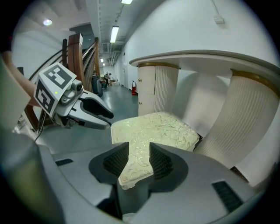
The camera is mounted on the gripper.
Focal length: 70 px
- In terms of distance from the camera, does the stool at column 153, row 129 exceed point column 141, row 80? (Y/N)
- N
- Is the camera more than 20 inches away from point column 89, row 133? (Y/N)
- Y
- Point column 155, row 52 vs point column 114, row 84: is the first one farther from the camera? (Y/N)
- N
- How much more distant from the viewpoint is point column 98, row 71 than point column 154, row 56?
- Point column 98, row 71 is 71.3 inches farther back.
